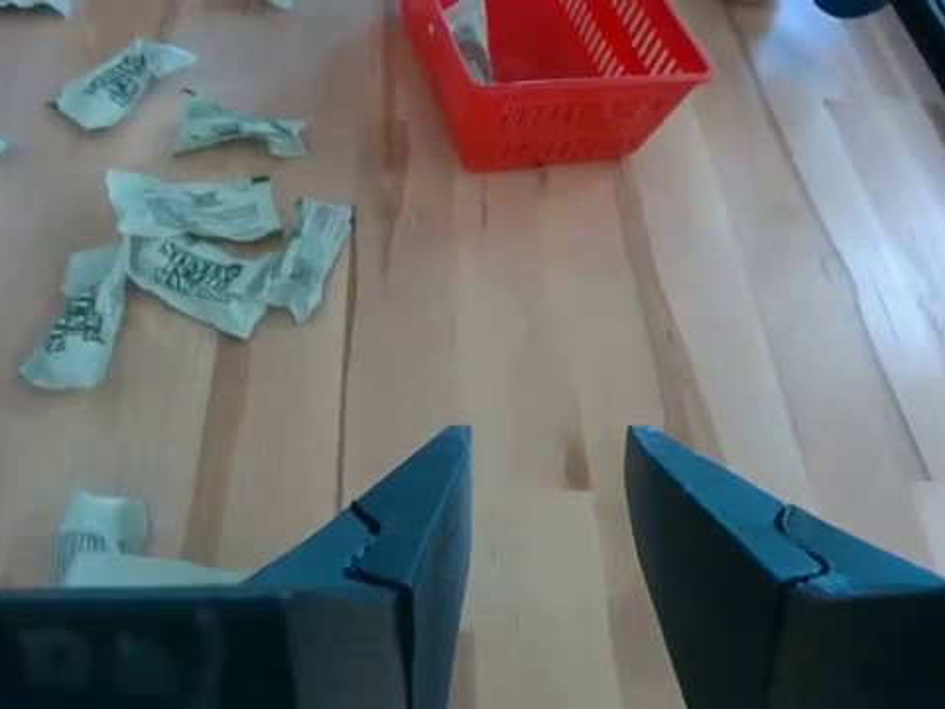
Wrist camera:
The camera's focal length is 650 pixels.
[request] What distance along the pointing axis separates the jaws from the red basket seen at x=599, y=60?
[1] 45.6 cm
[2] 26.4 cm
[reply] 2
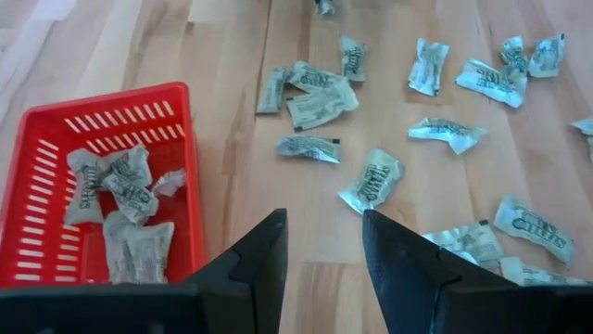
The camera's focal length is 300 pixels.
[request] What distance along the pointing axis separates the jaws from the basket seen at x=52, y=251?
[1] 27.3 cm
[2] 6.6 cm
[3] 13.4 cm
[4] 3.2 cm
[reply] 2
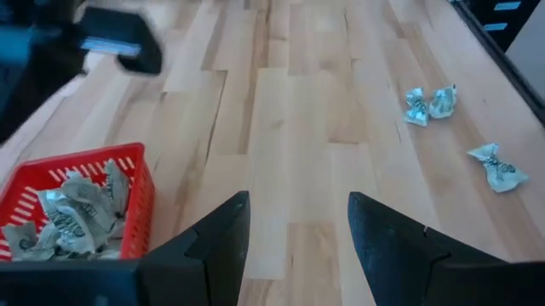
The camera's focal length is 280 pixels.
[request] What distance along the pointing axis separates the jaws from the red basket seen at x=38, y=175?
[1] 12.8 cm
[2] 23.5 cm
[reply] 1
